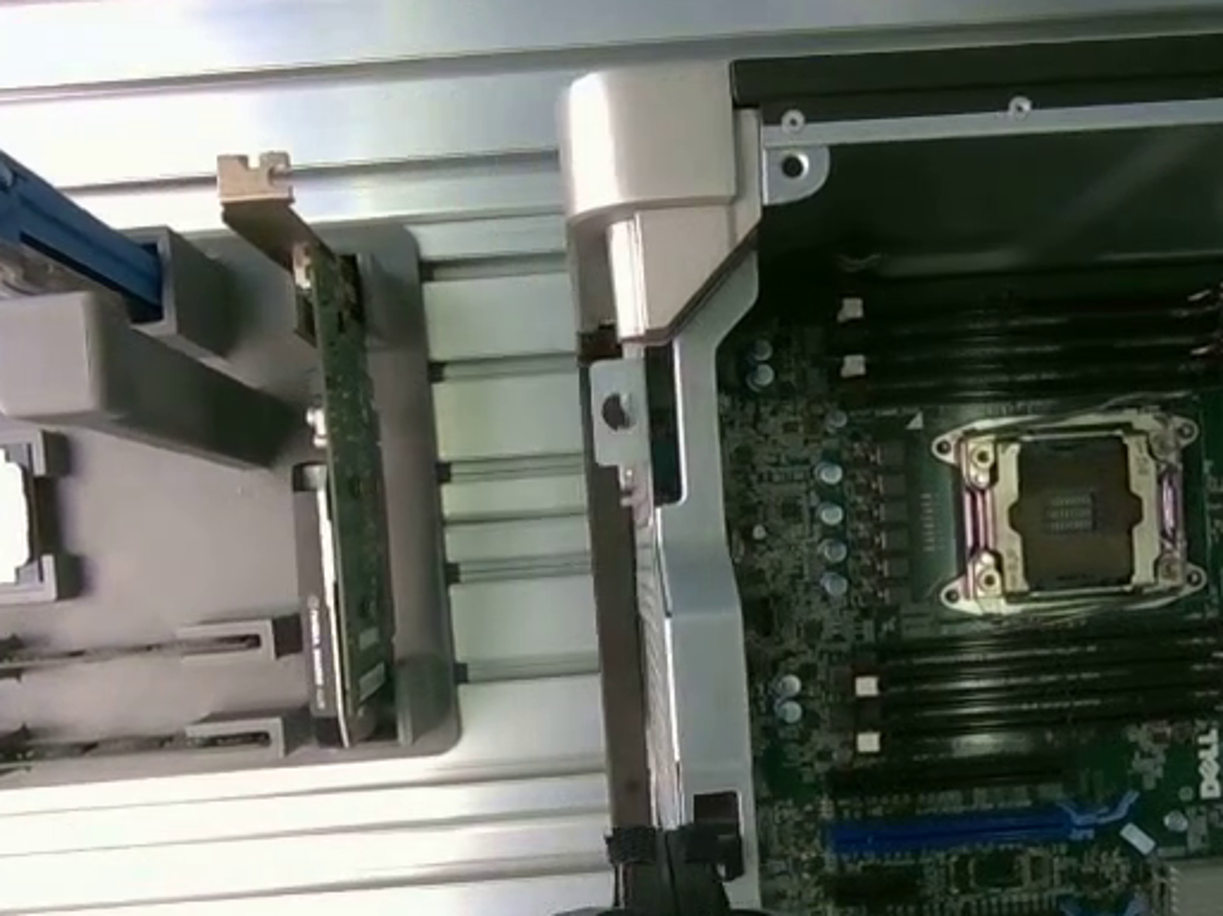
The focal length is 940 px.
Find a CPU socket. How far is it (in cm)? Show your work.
Position in the image: (1071, 497)
Opposite edges: (962, 519), (1184, 508)
Size in pixels = √((1184 - 962)² + (519 - 508)²) = 222 px
True size ≈ 8.4 cm
Distance = focal length · true size / size in pixels = 940 · 8.4 / 222 = 35.6 cm
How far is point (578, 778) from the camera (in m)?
0.37
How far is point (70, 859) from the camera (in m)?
0.37
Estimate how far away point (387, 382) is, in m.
0.36
